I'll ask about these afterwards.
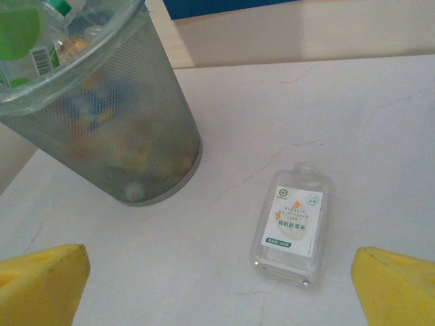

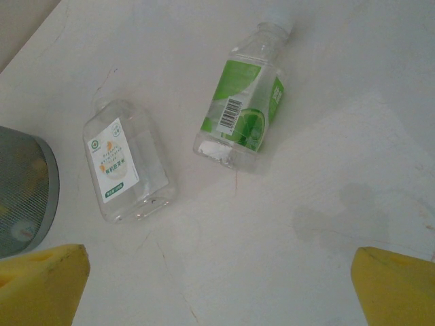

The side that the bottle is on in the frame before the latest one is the right.
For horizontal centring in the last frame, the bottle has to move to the right.
